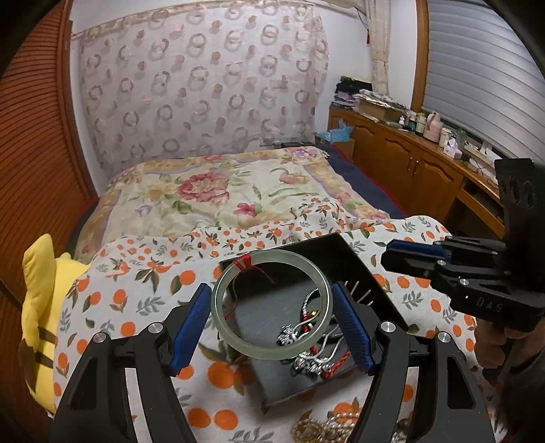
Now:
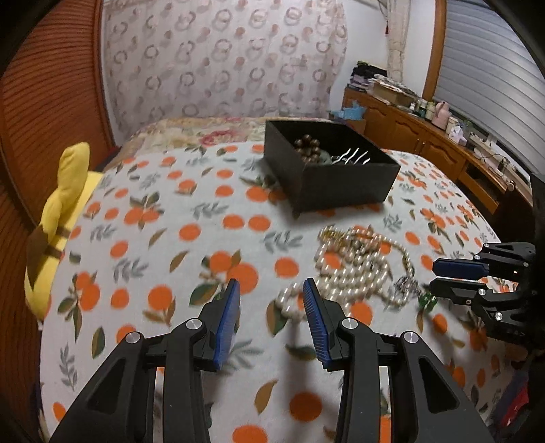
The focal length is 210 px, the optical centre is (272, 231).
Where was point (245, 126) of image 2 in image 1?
[226, 166]
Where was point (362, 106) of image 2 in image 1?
[349, 125]
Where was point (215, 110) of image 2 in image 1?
[197, 144]
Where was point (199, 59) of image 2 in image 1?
[176, 90]
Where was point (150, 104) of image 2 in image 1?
[129, 141]
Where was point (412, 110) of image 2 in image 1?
[402, 124]
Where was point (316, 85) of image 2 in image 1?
[300, 107]
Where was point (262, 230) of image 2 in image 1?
[230, 425]
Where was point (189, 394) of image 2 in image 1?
on the gripper
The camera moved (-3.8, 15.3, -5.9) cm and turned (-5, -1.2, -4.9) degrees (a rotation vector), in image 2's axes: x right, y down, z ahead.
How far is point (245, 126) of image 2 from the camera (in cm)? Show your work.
Same point in image 1: (226, 166)
Lens distortion: too large to triangulate
Depth by eye ≈ 113.7 cm
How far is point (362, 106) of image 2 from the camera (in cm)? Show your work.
Same point in image 1: (349, 125)
Lens distortion: too large to triangulate
Depth by eye ≈ 165.2 cm
